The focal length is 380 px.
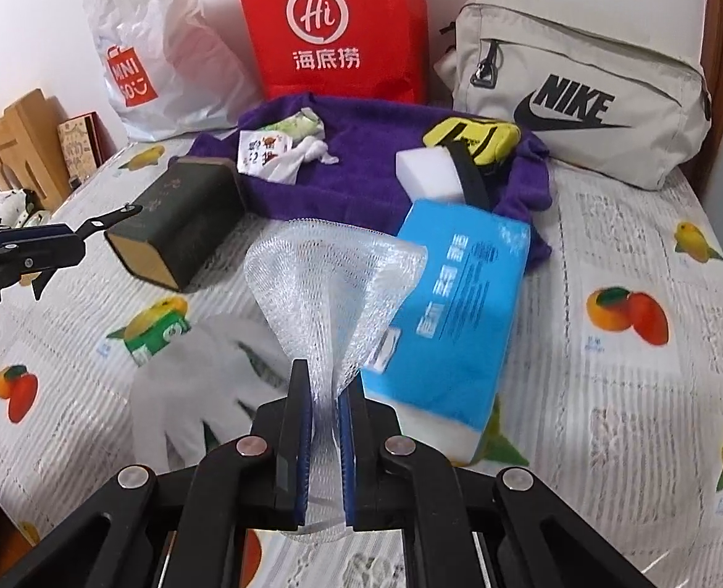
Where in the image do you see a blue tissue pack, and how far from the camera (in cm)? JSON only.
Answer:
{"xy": [460, 306], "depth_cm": 20.2}

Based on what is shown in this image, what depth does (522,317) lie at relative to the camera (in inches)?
10.32

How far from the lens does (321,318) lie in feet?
0.383

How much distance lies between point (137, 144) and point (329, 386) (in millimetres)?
622

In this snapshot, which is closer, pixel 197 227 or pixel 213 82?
pixel 197 227

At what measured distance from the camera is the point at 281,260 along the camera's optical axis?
127 mm

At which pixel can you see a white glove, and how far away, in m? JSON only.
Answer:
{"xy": [200, 386], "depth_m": 0.230}

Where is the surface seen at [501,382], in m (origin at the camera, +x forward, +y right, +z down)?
(0.232, 0.092, 0.058)

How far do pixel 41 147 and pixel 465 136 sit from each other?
1.020 metres

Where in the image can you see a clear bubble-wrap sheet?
[333, 281]

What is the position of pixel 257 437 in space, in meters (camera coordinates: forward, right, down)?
(0.078, -0.023, 0.032)

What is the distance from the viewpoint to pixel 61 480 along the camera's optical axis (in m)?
0.190

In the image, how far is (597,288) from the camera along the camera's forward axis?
0.270 metres

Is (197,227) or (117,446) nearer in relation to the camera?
(117,446)

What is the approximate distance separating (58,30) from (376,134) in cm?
83.6

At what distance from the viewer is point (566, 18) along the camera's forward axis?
306 millimetres

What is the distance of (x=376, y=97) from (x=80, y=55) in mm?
739

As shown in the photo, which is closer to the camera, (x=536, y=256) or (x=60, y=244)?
(x=60, y=244)

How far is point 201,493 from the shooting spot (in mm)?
58

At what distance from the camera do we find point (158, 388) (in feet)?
0.748
